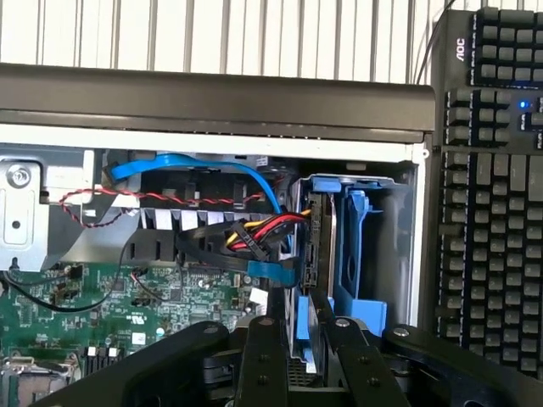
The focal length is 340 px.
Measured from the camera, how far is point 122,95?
0.19 m

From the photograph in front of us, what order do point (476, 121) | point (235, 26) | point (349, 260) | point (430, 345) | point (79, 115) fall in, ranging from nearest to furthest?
point (430, 345) < point (79, 115) < point (349, 260) < point (476, 121) < point (235, 26)

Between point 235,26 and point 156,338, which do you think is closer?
point 156,338

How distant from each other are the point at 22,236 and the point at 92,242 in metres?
0.09

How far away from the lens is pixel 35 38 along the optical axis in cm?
35.8

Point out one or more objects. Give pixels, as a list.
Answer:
- disk (303, 335)

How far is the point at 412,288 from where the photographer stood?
0.644 ft

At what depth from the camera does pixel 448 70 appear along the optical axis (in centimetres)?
34.4

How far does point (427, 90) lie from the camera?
7.63 inches

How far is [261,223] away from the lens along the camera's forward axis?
0.17 m

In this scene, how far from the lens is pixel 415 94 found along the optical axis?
0.631ft

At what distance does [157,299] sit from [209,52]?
0.27 metres

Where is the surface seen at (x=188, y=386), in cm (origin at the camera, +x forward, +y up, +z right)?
(9.2, -5.0, -2.3)

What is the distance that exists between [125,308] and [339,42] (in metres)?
0.37

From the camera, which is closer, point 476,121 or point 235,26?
point 476,121

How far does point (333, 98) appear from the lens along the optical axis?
0.623 feet

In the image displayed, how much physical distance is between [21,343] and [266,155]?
344 mm

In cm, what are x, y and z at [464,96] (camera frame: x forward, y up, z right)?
(32.7, 11.0, 19.1)
